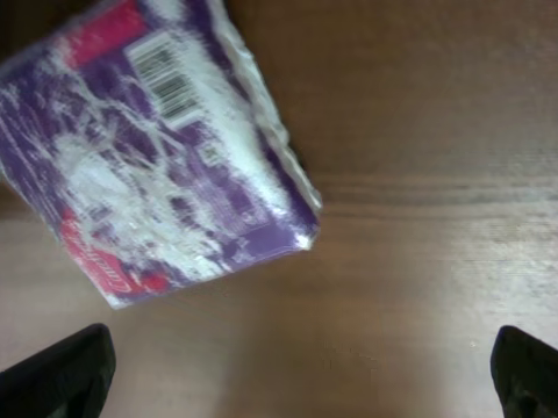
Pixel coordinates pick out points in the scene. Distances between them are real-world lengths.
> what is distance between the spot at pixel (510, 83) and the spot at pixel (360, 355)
~8 inches
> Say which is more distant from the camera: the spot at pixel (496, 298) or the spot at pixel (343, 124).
the spot at pixel (496, 298)
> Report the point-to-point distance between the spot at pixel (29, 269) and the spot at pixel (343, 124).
~10 inches
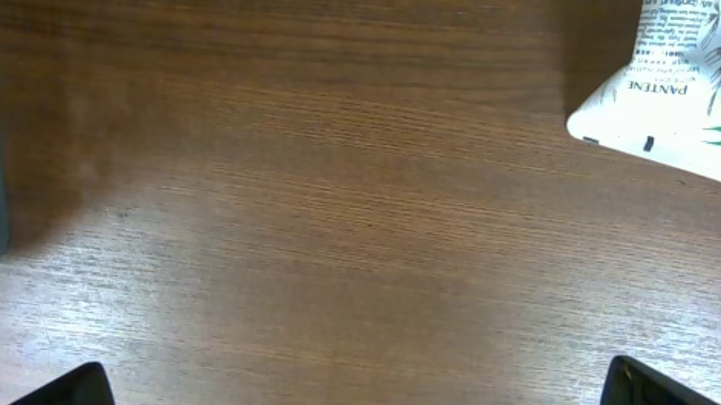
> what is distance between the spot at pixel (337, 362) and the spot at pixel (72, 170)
~8 inches
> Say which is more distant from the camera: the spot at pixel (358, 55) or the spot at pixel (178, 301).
the spot at pixel (178, 301)
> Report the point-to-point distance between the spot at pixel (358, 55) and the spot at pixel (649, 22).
~5 inches
